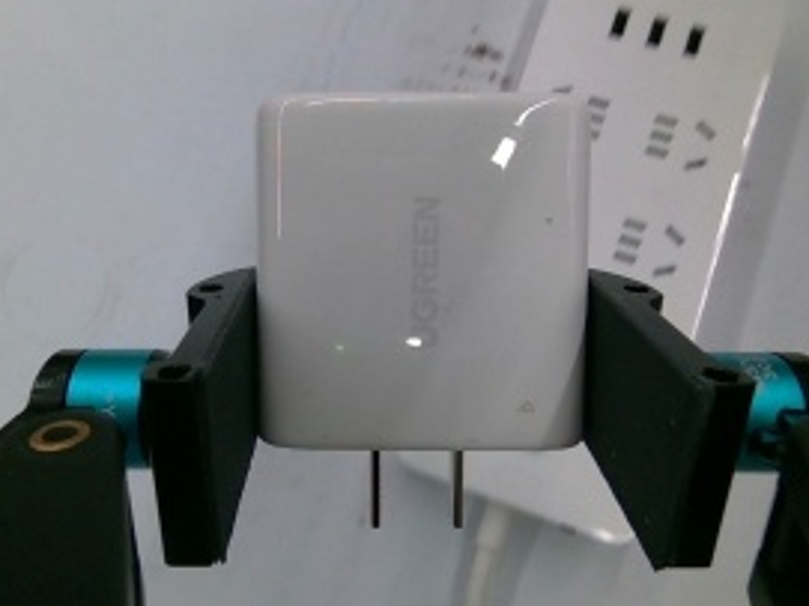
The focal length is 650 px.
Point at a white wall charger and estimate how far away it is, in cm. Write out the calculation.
Location: (422, 228)
Opposite edges: (423, 97), (423, 449)
Apparent size = 449 − 97 = 352 px
Real size ≈ 5.3 cm
Depth = focal length × real size ÷ apparent size = 650 × 5.3 ÷ 352 = 9.8 cm
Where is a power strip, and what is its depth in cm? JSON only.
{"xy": [658, 37], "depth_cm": 24.9}
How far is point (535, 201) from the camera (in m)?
0.096
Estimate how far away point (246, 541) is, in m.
0.255
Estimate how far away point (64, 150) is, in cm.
30.0
